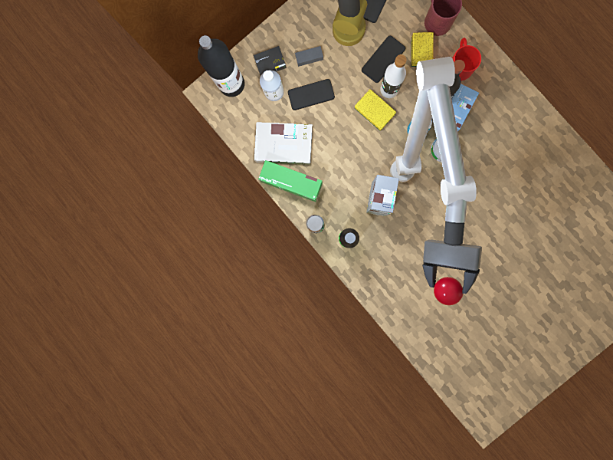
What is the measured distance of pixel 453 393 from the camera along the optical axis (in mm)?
1391

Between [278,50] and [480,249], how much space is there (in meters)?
0.91

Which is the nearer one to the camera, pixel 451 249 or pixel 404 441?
pixel 451 249

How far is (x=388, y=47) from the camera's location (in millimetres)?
1423

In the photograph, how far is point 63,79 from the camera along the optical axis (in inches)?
86.19

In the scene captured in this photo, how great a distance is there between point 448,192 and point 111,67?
1909mm

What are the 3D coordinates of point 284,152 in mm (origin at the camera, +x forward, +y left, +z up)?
(1405, 70, 247)

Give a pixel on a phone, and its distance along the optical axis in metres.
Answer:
(382, 58), 1.423 metres

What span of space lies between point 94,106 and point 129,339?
116.0cm

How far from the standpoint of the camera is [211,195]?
83.97 inches

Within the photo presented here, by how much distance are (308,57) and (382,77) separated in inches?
9.80

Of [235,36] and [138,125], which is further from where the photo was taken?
[138,125]

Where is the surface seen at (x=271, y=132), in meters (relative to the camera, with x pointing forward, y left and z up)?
(1.409, 0.112, 0.314)

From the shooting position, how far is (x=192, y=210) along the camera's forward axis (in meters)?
2.14

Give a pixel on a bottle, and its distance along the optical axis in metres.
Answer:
(349, 238), 1.244 metres

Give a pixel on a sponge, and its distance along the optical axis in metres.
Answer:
(375, 110), 1.403 metres

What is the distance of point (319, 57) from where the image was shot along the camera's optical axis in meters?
1.42

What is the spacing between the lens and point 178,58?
179.7 centimetres

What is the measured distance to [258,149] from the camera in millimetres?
1410

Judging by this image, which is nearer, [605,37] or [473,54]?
[473,54]

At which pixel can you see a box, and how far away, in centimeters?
(270,60), 142.3 centimeters
